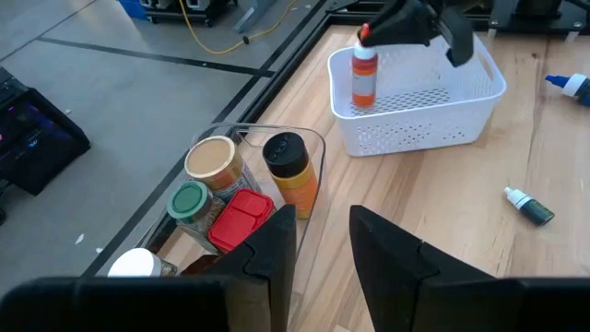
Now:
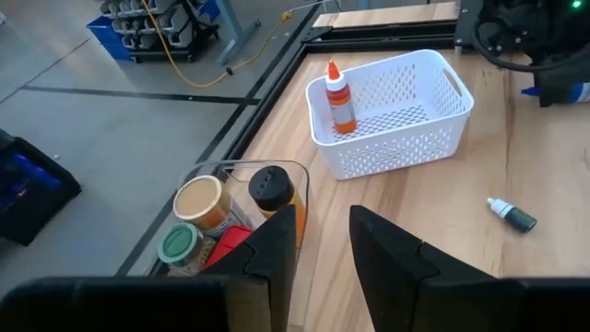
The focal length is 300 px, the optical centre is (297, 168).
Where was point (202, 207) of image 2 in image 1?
[214, 166]
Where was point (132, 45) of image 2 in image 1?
[149, 4]
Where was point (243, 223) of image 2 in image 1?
[253, 188]
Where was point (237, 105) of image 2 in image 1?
[251, 76]
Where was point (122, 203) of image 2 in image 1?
[129, 163]
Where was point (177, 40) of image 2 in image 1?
[195, 2]
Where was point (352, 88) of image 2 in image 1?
[378, 61]
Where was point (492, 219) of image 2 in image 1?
[507, 209]
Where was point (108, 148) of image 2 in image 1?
[119, 107]
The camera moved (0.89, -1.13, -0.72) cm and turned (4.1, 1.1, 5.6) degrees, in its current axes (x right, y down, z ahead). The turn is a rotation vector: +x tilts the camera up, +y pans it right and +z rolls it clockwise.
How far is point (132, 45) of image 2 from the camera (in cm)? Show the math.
Match in image 1: (149, 4)
Lens distortion: small
Corrected for the turn = (149, 4) rotated by (-4.1, -1.1, -5.6) degrees = (133, 44)
Disparity in x = 133 - 132 = 1 px, too small to triangulate
Depth by eye ≈ 295.6 cm
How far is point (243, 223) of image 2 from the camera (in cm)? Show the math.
Match in image 1: (253, 188)
Lens distortion: small
Corrected for the turn = (253, 188) rotated by (-4.1, -1.1, -5.6) degrees = (250, 214)
Disparity in y = 214 - 223 = -9 px, too small to triangulate
Depth by eye ≈ 35.3 cm
